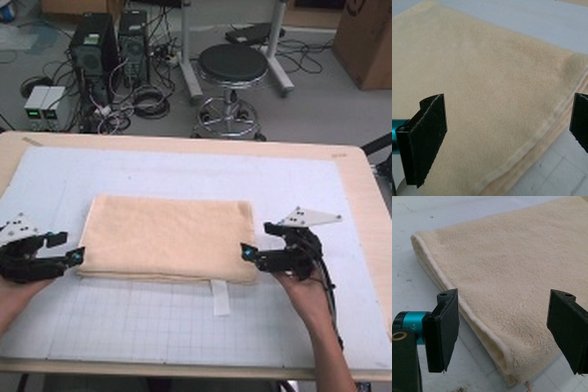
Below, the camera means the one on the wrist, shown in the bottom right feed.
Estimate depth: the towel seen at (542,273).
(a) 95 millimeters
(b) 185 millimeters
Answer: b
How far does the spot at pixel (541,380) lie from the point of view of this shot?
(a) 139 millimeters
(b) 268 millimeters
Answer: a
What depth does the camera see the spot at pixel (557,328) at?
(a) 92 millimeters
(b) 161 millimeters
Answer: a
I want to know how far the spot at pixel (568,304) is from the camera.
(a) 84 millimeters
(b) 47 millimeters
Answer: a
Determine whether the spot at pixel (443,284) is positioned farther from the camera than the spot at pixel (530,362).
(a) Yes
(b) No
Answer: a
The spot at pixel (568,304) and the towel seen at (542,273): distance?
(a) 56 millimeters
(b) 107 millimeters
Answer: b
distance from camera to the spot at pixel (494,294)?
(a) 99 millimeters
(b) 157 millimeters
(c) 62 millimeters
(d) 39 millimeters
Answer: b
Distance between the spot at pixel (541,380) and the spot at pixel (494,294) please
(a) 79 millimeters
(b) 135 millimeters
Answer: a
